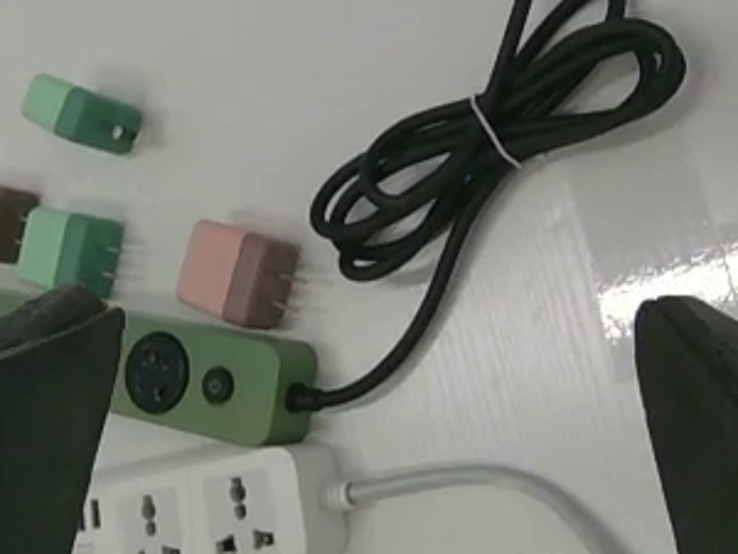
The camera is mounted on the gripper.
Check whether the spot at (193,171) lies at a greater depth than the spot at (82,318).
Yes.
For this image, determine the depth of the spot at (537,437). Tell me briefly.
0.39 m.
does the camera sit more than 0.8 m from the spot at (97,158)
No.
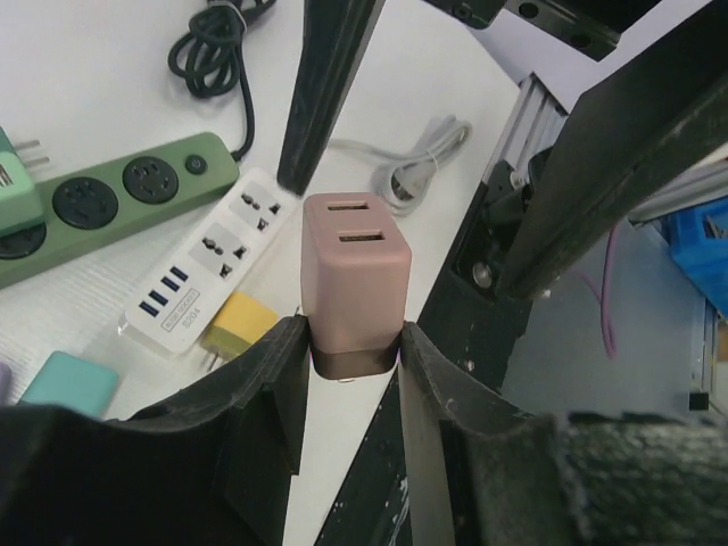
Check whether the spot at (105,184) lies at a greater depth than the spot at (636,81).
Yes.
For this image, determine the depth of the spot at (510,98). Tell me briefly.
0.65 m.
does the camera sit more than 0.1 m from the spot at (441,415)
No.
